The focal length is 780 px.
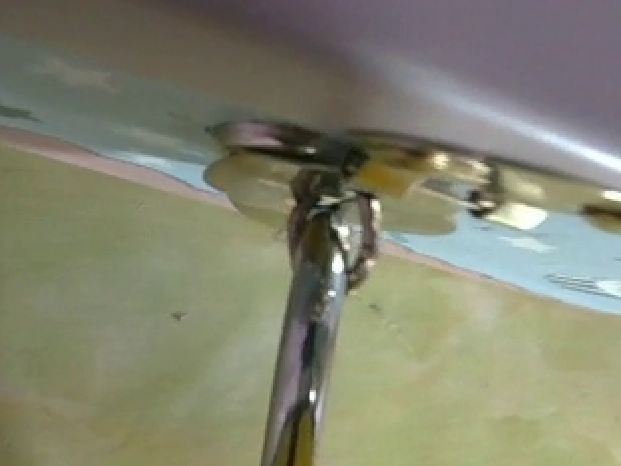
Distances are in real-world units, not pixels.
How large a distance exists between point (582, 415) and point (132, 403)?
7.8cm

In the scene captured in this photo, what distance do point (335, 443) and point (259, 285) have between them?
2.6 cm

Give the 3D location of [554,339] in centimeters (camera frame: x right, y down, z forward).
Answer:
(4.1, 1.8, 13.4)

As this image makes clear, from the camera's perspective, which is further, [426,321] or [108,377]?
[426,321]

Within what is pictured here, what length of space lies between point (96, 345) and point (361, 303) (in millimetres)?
39

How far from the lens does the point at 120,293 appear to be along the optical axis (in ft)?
0.330

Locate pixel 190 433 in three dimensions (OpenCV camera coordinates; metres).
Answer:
(-0.016, 0.027, 0.105)

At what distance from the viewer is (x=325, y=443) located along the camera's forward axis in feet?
0.374

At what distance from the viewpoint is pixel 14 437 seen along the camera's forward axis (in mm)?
94

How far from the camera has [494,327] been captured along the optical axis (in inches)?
5.03

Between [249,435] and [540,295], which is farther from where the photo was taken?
[540,295]

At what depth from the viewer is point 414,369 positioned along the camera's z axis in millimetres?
121

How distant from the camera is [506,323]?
12.9cm

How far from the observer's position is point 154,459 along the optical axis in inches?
4.04

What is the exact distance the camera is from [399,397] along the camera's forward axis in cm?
12.0

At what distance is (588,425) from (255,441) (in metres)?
0.062

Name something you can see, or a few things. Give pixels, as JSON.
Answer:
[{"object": "padlock", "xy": [299, 351]}, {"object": "hasp", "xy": [363, 168]}]
